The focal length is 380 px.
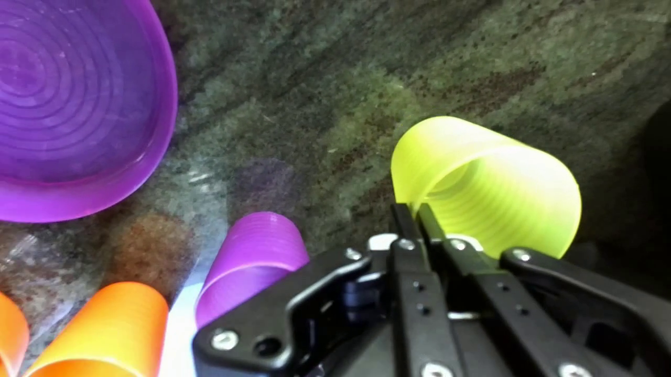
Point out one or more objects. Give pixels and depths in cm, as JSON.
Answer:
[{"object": "yellow-green cup", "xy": [440, 152], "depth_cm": 17.2}]

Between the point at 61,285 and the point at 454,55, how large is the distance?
33.6 centimetres

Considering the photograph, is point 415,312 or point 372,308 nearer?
point 415,312

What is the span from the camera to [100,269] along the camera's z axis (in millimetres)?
293

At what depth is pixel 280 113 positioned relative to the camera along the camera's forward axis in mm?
262

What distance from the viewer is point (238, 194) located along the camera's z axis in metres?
0.284

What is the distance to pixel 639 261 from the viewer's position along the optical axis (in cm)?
36.4

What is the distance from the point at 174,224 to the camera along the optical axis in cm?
28.6

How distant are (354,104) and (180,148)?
123 millimetres

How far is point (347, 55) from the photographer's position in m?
0.252

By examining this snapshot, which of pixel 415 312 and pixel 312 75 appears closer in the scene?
pixel 415 312

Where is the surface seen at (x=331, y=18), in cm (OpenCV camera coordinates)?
(-0.4, -10.8, 24.1)

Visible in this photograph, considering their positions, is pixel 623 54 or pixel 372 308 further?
pixel 623 54

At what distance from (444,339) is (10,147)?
28.8 cm

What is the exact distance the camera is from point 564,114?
29.5 centimetres

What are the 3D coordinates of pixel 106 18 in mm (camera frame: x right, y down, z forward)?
(-133, -99, 221)

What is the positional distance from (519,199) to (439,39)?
12.3 centimetres

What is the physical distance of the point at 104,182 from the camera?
256 mm
